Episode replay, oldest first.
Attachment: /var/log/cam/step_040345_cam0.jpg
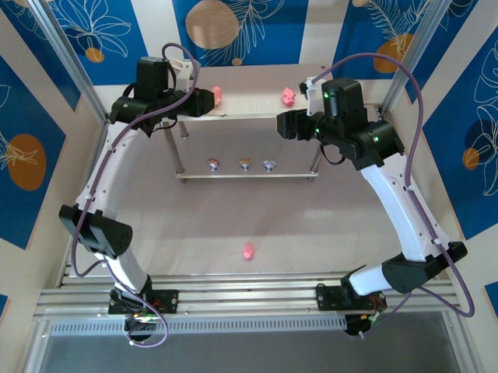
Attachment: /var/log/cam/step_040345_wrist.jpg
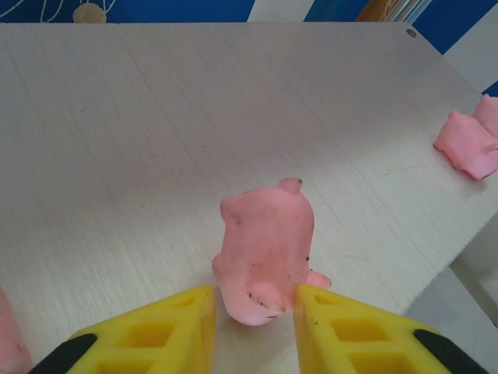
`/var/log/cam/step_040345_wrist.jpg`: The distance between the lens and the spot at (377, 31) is 0.295 metres.
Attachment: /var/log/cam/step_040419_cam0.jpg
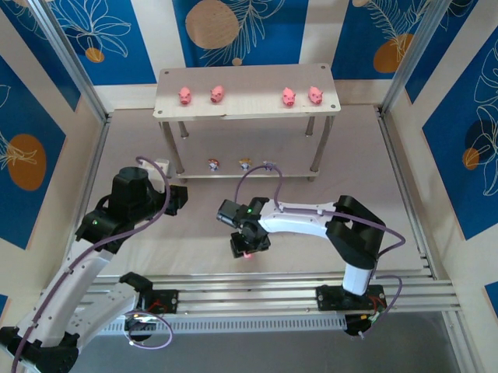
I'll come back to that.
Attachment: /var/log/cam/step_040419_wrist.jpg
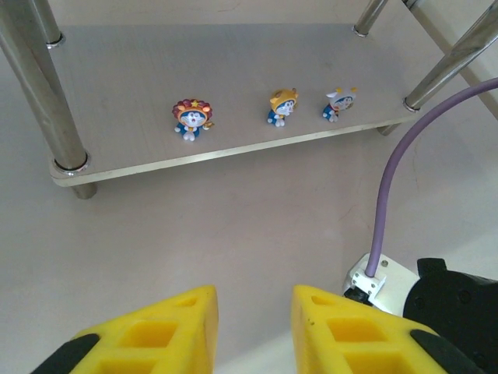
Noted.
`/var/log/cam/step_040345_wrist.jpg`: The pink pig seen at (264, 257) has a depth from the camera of 0.084 metres.
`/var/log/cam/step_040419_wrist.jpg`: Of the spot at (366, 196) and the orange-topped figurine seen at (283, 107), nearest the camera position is the orange-topped figurine seen at (283, 107).
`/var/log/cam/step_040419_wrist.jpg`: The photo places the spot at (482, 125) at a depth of 0.610 metres.
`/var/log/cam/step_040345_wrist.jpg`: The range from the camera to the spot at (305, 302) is 0.077 metres.
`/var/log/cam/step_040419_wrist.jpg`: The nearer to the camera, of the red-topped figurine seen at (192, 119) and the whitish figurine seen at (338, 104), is the red-topped figurine.
